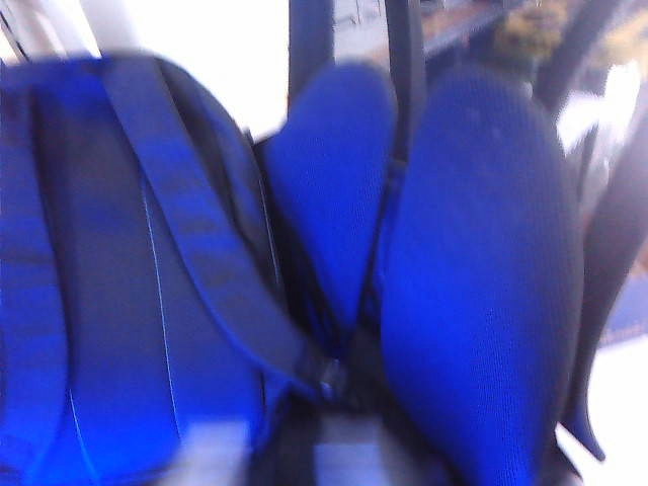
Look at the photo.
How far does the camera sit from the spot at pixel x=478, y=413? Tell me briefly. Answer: Approximately 363 mm.
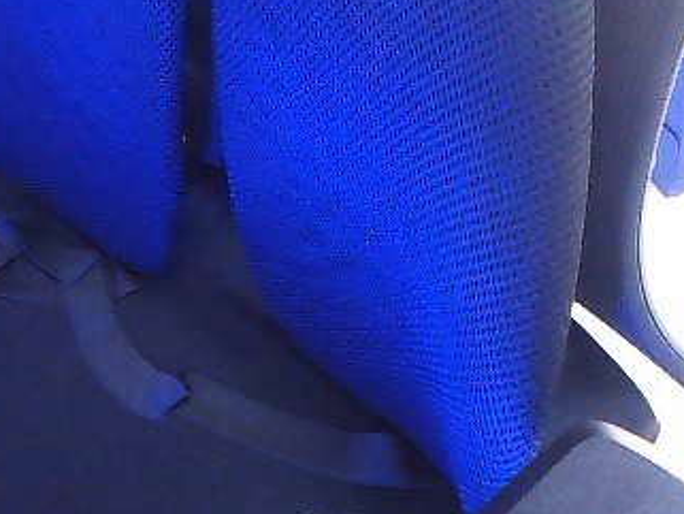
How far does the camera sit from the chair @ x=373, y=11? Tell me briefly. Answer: Approximately 304 mm.
